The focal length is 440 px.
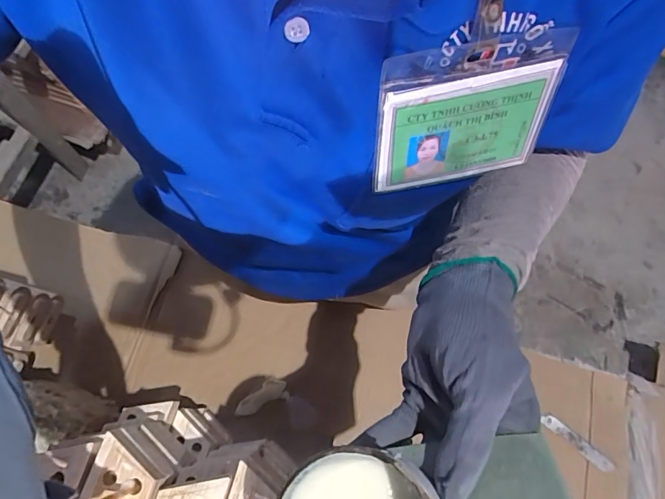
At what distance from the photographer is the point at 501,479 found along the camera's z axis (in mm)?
225

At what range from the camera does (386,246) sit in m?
0.408

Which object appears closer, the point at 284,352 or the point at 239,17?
the point at 239,17

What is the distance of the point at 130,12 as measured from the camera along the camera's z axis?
0.211 meters

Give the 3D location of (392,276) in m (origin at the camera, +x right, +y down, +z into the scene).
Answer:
(0.065, 0.029, 0.479)

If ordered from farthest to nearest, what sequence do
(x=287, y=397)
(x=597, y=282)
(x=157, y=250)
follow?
(x=597, y=282)
(x=157, y=250)
(x=287, y=397)

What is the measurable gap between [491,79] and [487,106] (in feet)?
0.051

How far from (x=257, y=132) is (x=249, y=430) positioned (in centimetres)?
39.6

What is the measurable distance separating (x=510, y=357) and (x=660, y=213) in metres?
1.713

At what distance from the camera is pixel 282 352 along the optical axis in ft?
1.867

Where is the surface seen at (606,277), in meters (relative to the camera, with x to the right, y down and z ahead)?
(0.897, 0.093, 1.448)

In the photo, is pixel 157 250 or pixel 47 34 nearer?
pixel 47 34

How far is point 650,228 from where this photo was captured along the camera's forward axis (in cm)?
153.1

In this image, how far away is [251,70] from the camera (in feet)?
0.747

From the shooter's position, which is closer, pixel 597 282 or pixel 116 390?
pixel 116 390

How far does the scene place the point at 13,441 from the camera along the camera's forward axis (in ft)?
0.636

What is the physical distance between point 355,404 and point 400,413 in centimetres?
30.4

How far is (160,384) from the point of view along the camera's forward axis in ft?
1.814

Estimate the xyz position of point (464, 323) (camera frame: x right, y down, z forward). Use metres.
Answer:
(0.073, 0.041, 0.243)

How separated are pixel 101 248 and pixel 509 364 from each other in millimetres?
557

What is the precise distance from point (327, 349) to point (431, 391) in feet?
1.065

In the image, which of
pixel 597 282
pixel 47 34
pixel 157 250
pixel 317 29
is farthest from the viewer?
pixel 597 282

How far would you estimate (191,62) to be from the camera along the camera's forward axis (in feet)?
0.746
